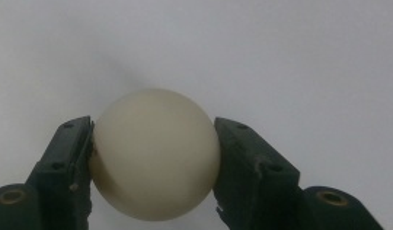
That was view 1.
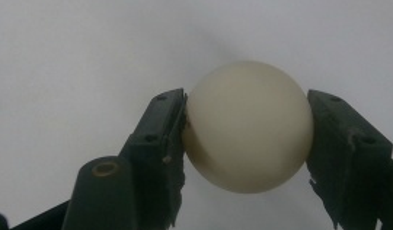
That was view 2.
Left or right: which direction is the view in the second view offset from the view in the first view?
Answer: left
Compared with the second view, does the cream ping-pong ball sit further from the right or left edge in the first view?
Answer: right
